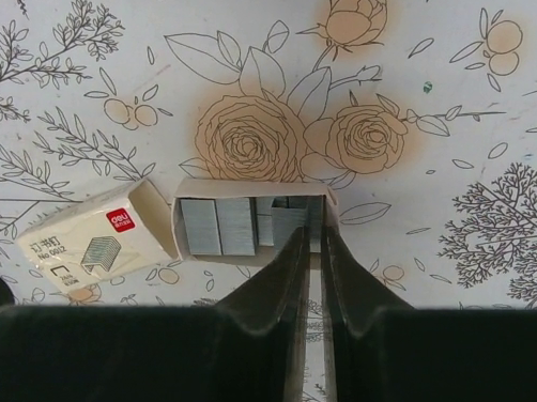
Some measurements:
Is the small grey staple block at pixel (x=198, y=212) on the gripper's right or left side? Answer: left
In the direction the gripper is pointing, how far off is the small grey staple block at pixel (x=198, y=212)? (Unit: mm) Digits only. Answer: 8
